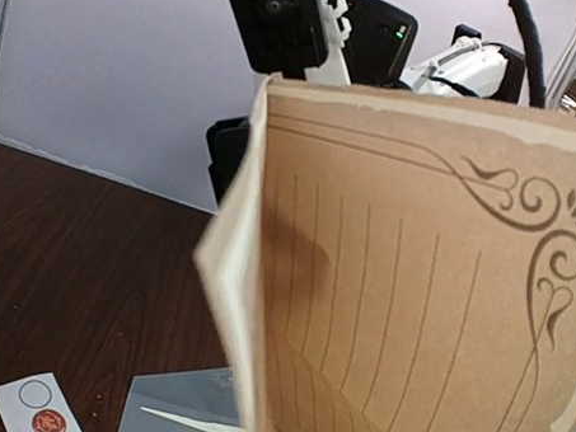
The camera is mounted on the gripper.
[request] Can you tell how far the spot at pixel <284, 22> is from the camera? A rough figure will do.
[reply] Around 16 centimetres.
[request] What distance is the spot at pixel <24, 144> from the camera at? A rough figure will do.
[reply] Around 73 centimetres.
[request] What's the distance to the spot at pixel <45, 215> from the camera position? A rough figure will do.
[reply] Around 56 centimetres.
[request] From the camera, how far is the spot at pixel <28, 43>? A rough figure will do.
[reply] Around 65 centimetres.
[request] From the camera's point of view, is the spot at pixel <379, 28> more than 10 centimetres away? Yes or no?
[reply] Yes.
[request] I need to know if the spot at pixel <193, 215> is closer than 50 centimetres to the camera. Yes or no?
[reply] No.
